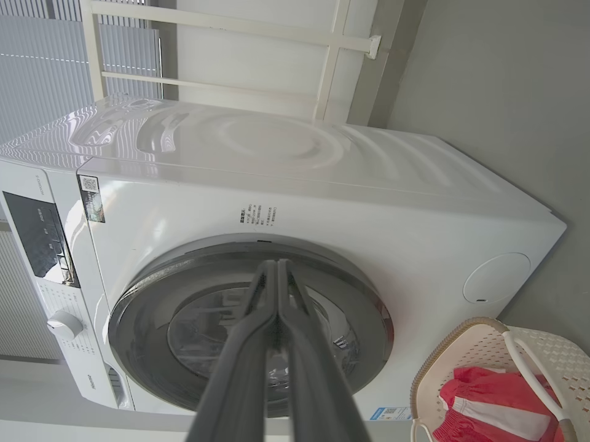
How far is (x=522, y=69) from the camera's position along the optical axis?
59.1cm

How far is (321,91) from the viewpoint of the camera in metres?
1.185

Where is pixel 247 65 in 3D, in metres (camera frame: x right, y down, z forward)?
(-0.174, -0.565, 1.128)

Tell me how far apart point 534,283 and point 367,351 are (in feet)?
0.951

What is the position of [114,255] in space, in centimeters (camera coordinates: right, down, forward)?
(-26.3, 4.9, 41.5)

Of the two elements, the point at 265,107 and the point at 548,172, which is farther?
the point at 265,107

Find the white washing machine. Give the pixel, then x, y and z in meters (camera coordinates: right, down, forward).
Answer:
(305, 209), at (0.013, -0.016, 0.399)

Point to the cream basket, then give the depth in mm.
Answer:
(557,368), 350 mm

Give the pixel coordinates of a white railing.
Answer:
(219, 25)

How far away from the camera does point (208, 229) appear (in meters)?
0.403

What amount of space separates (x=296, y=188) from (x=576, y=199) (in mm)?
410

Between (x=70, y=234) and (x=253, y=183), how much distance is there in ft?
0.887

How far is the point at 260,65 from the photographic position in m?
1.138

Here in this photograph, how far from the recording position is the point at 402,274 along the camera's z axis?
0.468m

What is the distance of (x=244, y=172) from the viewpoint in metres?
0.423

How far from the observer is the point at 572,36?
49.6 cm

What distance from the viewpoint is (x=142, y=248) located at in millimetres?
411

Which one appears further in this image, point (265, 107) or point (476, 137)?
point (265, 107)

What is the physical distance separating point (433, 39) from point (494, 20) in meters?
0.254

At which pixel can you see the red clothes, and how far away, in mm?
[490,410], 409 mm
